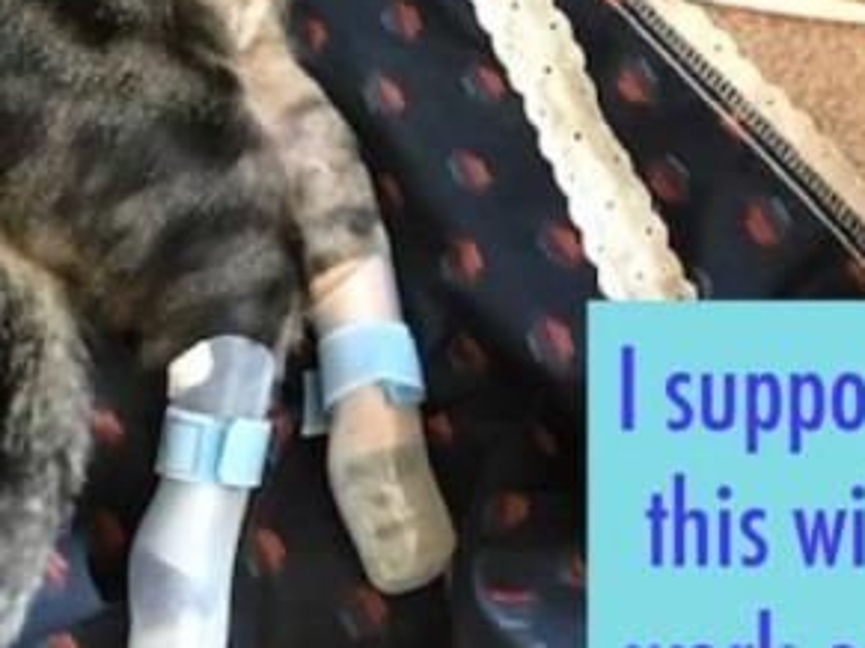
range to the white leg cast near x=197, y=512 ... 117 centimeters
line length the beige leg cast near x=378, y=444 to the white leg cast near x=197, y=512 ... 7 centimeters
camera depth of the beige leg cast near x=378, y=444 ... 118 centimeters
